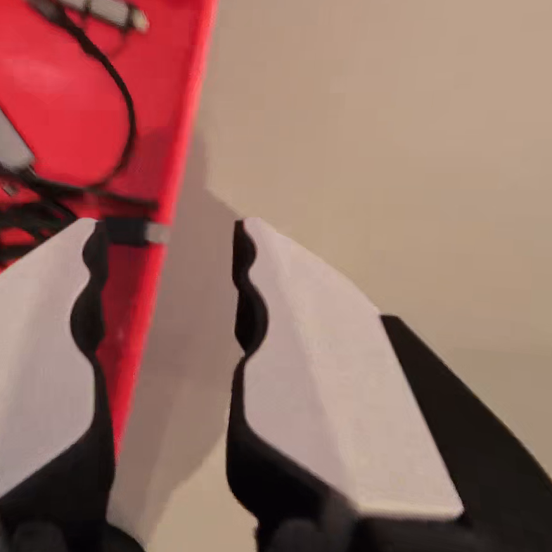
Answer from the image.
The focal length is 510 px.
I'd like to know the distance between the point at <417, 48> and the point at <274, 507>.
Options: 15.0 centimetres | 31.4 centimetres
31.4 centimetres

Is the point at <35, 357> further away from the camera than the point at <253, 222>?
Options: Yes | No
No

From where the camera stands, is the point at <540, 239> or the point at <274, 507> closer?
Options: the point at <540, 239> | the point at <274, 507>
the point at <274, 507>

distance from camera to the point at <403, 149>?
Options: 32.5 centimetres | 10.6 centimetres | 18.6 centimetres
32.5 centimetres

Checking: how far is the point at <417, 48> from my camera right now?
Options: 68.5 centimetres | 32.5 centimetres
32.5 centimetres

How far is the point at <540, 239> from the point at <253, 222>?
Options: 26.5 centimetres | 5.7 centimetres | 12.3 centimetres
26.5 centimetres

